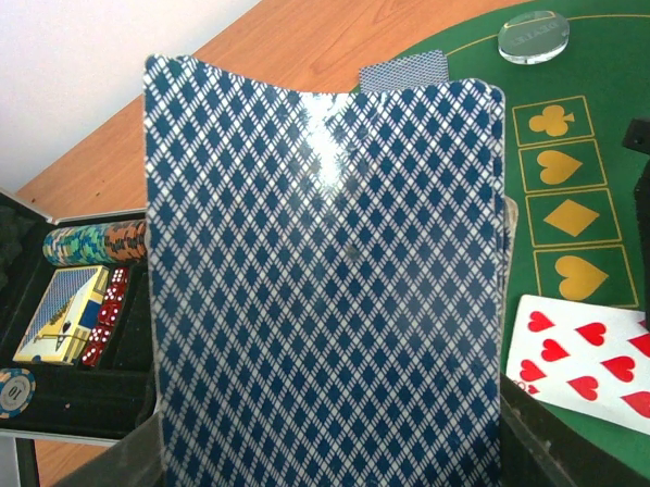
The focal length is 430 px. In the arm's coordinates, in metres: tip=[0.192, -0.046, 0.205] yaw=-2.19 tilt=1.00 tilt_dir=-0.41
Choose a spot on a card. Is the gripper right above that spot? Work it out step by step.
Card: pixel (585, 359)
Going straight down, the gripper lands at: (350, 383)
Offset right in the picture ≈ 0.082 m
Offset up in the picture ≈ 0.040 m
Picture right, in the arm's axes = (cos(yaw), sin(yaw)) = (cos(-2.19), sin(-2.19)) = (-0.580, -0.814)
Picture up, in the arm's axes = (-sin(yaw), cos(yaw)) = (0.814, -0.580)
Move = offset right * picture right + offset up * picture up = 0.082 * (-0.580, -0.814) + 0.040 * (0.814, -0.580) = (-0.015, -0.090) m
New position = tip + move = (0.192, -0.046) + (-0.015, -0.090) = (0.177, -0.136) m
Distance to move = sqrt((-0.015)^2 + (-0.090)^2) = 0.091 m
Lined up (within 0.02 m)? 0.091 >= 0.02, so no
